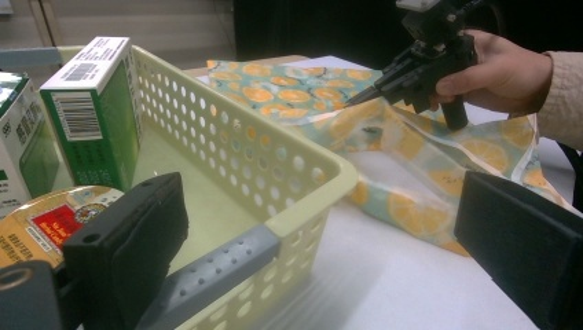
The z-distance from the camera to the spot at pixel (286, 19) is 146.1 cm.
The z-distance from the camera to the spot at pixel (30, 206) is 17.8 cm.
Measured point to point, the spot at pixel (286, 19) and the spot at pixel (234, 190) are 142.7 cm apart.
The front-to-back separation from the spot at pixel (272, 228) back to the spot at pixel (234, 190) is 12.6 cm.
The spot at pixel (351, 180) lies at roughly 14.5 cm from the camera.
